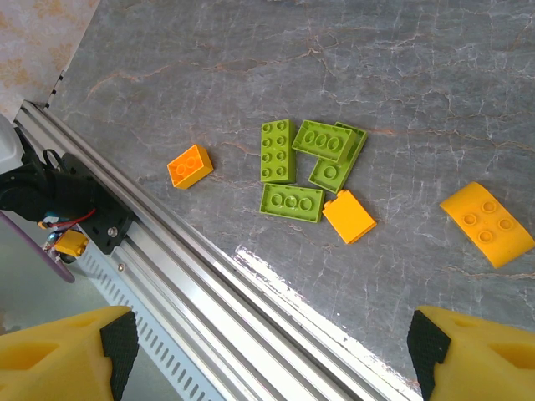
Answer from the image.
If this photo were flipped top-to-bottom, would the lime green lego at <277, 154> appear to the right or left of the orange brick at <192, 166>? right
Of the orange brick at <192, 166> and the green brick at <292, 202>, how many sit further left in the photo than the green brick at <292, 202>: none or one? one
